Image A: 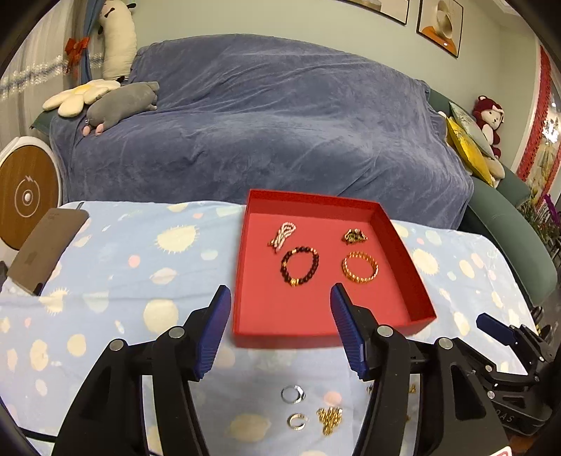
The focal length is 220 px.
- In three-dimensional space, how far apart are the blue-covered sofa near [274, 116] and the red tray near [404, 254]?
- 84.5 centimetres.
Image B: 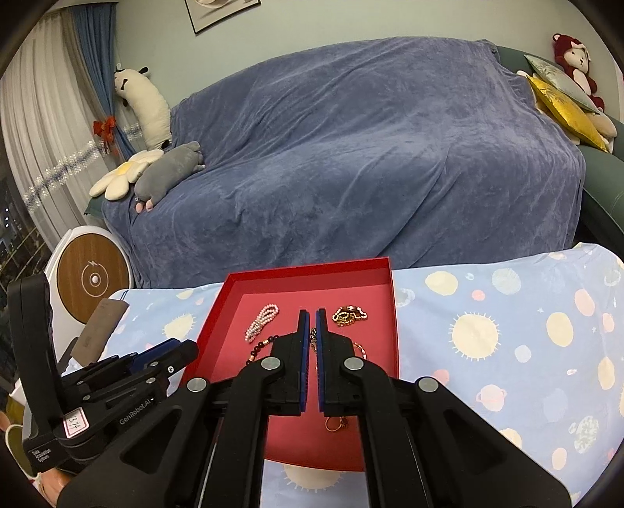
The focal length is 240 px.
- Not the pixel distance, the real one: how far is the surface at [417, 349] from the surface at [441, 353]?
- 3.0 centimetres.
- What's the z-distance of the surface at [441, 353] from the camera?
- 22.4 centimetres.
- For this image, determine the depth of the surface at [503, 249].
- 61.7 centimetres.
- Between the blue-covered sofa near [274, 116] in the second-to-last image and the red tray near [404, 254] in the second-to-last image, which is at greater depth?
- The blue-covered sofa.
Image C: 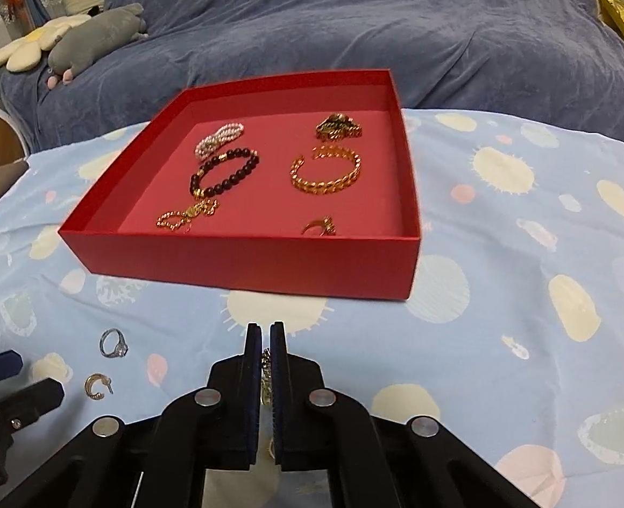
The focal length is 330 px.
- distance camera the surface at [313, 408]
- 7.4 centimetres.
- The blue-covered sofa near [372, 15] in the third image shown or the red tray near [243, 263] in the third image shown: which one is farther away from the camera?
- The blue-covered sofa.
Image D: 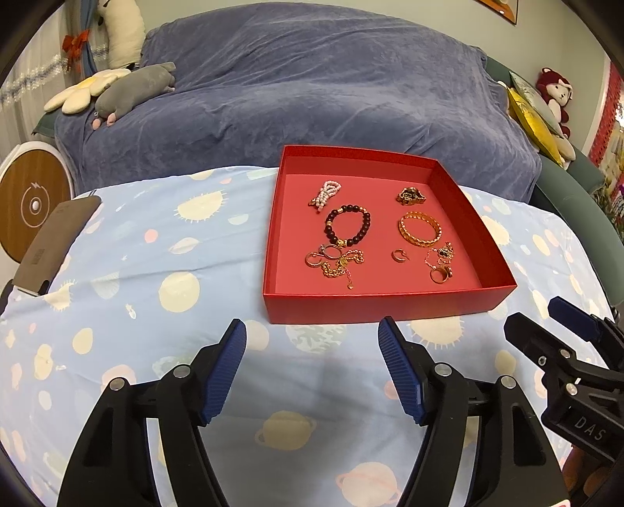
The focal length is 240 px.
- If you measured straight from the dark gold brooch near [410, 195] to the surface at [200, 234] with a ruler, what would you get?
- 28.1 centimetres.
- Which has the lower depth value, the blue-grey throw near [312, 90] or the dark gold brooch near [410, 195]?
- The dark gold brooch.
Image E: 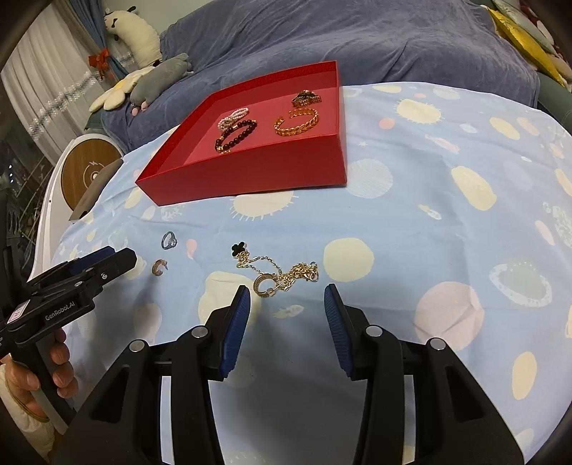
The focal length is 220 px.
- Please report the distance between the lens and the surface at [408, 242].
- 13.5 centimetres.
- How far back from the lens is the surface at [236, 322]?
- 8.8 centimetres.
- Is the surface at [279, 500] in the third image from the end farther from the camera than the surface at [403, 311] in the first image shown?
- No.
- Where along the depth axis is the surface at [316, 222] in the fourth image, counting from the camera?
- 28.3 centimetres.
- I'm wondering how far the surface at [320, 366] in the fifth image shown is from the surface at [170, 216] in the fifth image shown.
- 22.2 centimetres.
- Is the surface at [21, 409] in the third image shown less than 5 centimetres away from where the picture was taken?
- No.
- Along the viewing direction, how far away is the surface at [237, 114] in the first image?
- 86.4 centimetres.
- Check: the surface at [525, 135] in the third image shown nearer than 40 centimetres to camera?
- Yes.
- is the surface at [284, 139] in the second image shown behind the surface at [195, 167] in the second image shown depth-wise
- No.
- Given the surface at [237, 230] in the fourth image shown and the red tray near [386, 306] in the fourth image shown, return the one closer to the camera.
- The red tray near [386, 306] in the fourth image shown.
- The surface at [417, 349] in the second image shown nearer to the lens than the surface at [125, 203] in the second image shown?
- Yes.
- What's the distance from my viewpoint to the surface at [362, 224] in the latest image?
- 15.5 centimetres.
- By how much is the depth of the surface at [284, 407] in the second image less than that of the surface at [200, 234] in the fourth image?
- 19.0 centimetres.
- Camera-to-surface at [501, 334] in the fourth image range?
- 20.0 centimetres.
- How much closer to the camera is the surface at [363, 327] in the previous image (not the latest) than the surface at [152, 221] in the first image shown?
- 12.2 centimetres.
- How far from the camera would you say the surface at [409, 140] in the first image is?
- 94.8 centimetres.
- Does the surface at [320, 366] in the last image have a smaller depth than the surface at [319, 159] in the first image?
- Yes.
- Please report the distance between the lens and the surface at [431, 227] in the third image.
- 22.2 centimetres.
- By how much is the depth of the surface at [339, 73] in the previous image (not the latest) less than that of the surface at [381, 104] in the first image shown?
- 20.9 centimetres.
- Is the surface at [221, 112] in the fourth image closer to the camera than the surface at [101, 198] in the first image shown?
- Yes.
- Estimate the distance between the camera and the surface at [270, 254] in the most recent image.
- 16.4 centimetres.
